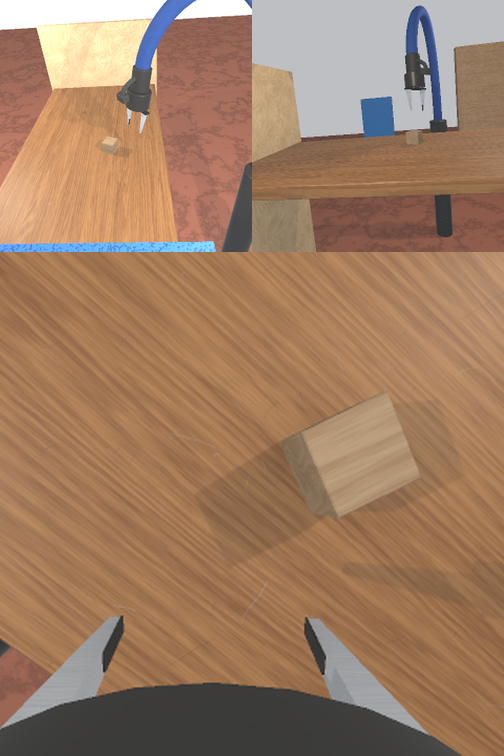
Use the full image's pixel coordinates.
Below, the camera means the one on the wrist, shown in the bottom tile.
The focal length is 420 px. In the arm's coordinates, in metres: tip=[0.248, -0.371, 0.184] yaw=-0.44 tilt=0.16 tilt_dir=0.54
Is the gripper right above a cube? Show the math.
Cube: pixel (351, 458)
Going straight down, the gripper lands at: (197, 561)
Gap right in the image ≈ 0.067 m
Gap up in the image ≈ 0.054 m
Image right, in the arm's axes = (cos(yaw), sin(yaw)) = (cos(-0.44), sin(-0.44)) = (0.905, -0.426)
Image up, in the arm's axes = (-sin(yaw), cos(yaw)) = (0.426, 0.905)
Move = gap right × image right + gap up × image up = 0.067 × (0.905, -0.426) + 0.054 × (0.426, 0.905) = (0.084, 0.020) m
New position = tip + move = (0.248, -0.371) + (0.084, 0.020) = (0.332, -0.351) m
Length of the move = √(0.084² + 0.020²) = 0.086 m
Lined up (within 0.02 m)? 0.086 ≥ 0.02, so no
